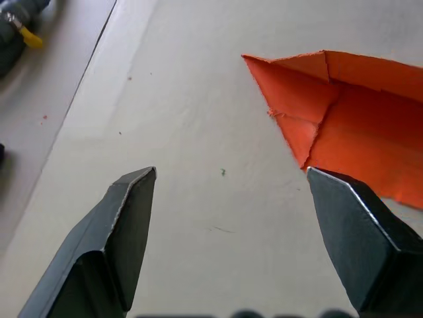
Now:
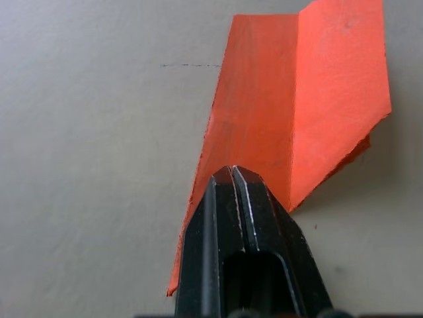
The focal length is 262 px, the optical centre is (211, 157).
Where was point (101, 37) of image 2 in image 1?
[243, 33]
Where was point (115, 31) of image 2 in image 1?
[251, 28]
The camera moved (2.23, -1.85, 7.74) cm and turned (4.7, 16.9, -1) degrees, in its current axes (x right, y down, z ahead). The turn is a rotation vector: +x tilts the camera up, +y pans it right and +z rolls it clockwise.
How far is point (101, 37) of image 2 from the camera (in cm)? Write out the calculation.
In image 1: (243, 33)
Lens distortion: small
Corrected for the turn = (243, 33) rotated by (-4.7, -16.9, 1) degrees = (167, 58)
Shift in x = 167 - 101 = 66 px
Pixels from centre = 167 - 211 = -44 px
Depth = (focal length * move right - pixels from centre * move ahead) / shift = (262 * 2.23 - (-44) * 7.74) / 66 = (584.26 - (-340.56)) / 66 = 924.82 / 66 = 14.0 cm
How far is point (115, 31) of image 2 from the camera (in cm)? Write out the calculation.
In image 1: (251, 28)
Lens distortion: small
Corrected for the turn = (251, 28) rotated by (-4.7, -16.9, 1) degrees = (175, 54)
Shift in x = 175 - 115 = 60 px
Pixels from centre = 175 - 211 = -36 px
Depth = (focal length * move right - pixels from centre * move ahead) / shift = (262 * 2.23 - (-36) * 7.74) / 60 = (584.26 - (-278.64)) / 60 = 862.9 / 60 = 14.4 cm
